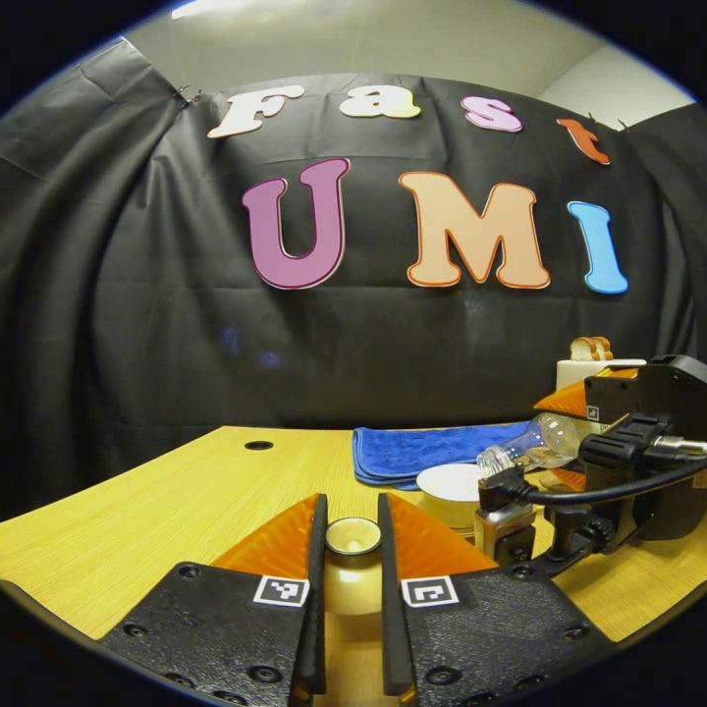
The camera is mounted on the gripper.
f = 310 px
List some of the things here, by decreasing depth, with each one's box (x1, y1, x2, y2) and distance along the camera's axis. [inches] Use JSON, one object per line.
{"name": "purple letter", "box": [243, 158, 350, 290], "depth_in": 24.6}
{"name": "orange letter", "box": [399, 172, 550, 289], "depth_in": 23.2}
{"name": "blue letter", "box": [568, 201, 628, 295], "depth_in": 23.0}
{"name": "blue towel", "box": [353, 422, 527, 490], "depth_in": 15.5}
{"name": "white round container", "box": [416, 463, 480, 534], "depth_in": 8.9}

